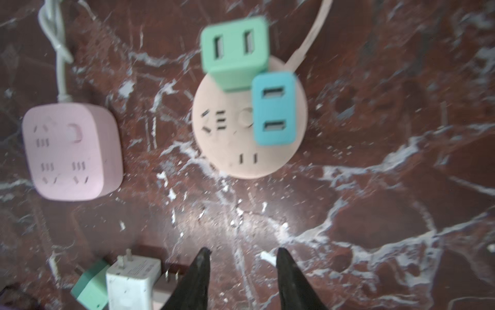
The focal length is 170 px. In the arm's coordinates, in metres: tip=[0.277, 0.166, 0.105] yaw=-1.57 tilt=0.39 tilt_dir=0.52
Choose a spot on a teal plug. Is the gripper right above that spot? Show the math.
Teal plug: at (234, 42)
Spot straight below the gripper: (257, 194)
Gap right in the picture ≈ -0.007 m
Gap up in the picture ≈ 0.110 m
Picture right, in the arm's axes = (cos(yaw), sin(yaw)) = (cos(-1.57), sin(-1.57)) = (0.001, -1.000)
Picture up, in the arm's axes = (-sin(yaw), cos(yaw)) = (1.000, 0.001)
Move = gap right · picture right + gap up · picture up = -0.007 · (0.001, -1.000) + 0.110 · (1.000, 0.001) = (0.110, 0.007) m
Target = tip + move = (0.277, 0.166) + (0.110, 0.007) = (0.387, 0.173) m
Distance to move = √(0.110² + 0.007²) = 0.110 m
Lined up (within 0.02 m)? 0.110 ≥ 0.02, so no
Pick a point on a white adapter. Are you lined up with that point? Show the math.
White adapter: at (133, 274)
Spot straight below the gripper: (257, 194)
Gap right in the picture ≈ -0.137 m
Gap up in the picture ≈ -0.088 m
Picture right, in the arm's axes = (cos(yaw), sin(yaw)) = (cos(-1.57), sin(-1.57)) = (0.001, -1.000)
Picture up, in the arm's axes = (-sin(yaw), cos(yaw)) = (1.000, 0.001)
Move = gap right · picture right + gap up · picture up = -0.137 · (0.001, -1.000) + (-0.088) · (1.000, 0.001) = (-0.088, 0.137) m
Target = tip + move = (0.277, 0.166) + (-0.088, 0.137) = (0.189, 0.303) m
Distance to move = √((-0.088)² + 0.137²) = 0.163 m
Lined up (within 0.02 m)? 0.163 ≥ 0.02, so no
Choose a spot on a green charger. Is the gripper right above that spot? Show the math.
Green charger: at (88, 291)
Spot straight below the gripper: (257, 194)
Gap right in the picture ≈ -0.202 m
Gap up in the picture ≈ -0.118 m
Picture right, in the arm's axes = (cos(yaw), sin(yaw)) = (cos(-1.57), sin(-1.57)) = (0.001, -1.000)
Picture up, in the arm's axes = (-sin(yaw), cos(yaw)) = (1.000, 0.001)
Move = gap right · picture right + gap up · picture up = -0.202 · (0.001, -1.000) + (-0.118) · (1.000, 0.001) = (-0.118, 0.202) m
Target = tip + move = (0.277, 0.166) + (-0.118, 0.202) = (0.159, 0.368) m
Distance to move = √((-0.118)² + 0.202²) = 0.234 m
Lined up (within 0.02 m)? 0.234 ≥ 0.02, so no
